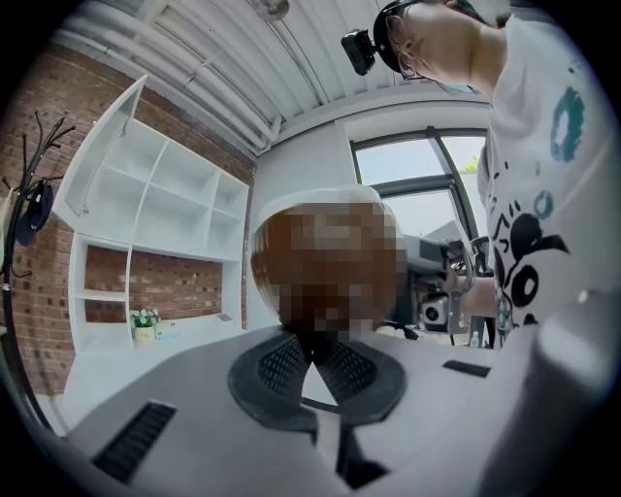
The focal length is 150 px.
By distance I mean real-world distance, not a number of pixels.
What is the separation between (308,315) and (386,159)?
1825 mm

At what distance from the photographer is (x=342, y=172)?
1.216 meters

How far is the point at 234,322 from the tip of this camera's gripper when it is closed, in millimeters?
1177

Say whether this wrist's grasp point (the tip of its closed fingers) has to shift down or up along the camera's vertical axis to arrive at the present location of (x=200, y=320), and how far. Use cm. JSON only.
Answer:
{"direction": "down", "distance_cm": 48.6}

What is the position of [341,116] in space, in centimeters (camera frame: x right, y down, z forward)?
(34.9, -146.3, 129.7)

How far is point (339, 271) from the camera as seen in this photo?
75mm

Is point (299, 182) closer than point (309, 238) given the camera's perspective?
No

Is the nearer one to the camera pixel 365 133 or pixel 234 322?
pixel 234 322

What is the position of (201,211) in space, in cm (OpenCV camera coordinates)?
(-75.6, -25.5, 87.1)

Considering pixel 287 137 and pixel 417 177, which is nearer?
pixel 417 177

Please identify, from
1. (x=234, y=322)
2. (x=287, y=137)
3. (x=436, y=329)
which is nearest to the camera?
(x=436, y=329)

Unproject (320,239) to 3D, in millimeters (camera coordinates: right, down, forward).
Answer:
(6, -4, 76)

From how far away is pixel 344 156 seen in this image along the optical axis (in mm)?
1209

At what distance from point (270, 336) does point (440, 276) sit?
18.9cm

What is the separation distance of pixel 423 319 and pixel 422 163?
5.773 feet

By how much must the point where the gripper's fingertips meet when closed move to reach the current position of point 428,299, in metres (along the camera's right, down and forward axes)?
(0.143, 0.013, 0.041)

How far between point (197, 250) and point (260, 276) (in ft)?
3.027

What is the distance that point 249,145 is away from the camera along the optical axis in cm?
140.0

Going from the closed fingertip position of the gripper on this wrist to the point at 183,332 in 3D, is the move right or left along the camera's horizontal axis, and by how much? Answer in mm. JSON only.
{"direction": "left", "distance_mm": 856}

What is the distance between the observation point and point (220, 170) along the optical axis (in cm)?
93.5

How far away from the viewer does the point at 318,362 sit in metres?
0.096

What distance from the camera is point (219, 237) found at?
1.144 metres

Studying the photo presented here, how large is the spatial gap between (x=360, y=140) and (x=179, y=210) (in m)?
1.937

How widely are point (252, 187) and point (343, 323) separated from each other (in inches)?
75.65

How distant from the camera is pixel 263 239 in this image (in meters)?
0.089

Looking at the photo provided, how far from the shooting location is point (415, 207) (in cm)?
118.1

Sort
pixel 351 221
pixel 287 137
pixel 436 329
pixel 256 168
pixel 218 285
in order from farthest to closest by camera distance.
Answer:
pixel 256 168 > pixel 287 137 > pixel 218 285 > pixel 436 329 > pixel 351 221
